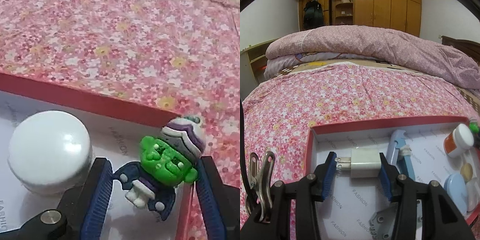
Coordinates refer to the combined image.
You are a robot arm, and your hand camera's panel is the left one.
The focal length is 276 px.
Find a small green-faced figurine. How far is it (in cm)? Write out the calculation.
Location: (166, 160)
Edges: (133, 204), (198, 124)
Apparent size = √((198 − 133)² + (204 − 124)²) = 103 px
True size ≈ 4.5 cm
Distance from the camera = focal length × true size / apparent size = 276 × 4.5 / 103 = 12.1 cm
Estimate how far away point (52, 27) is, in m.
0.276
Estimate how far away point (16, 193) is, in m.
0.139
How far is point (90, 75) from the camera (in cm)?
22.0
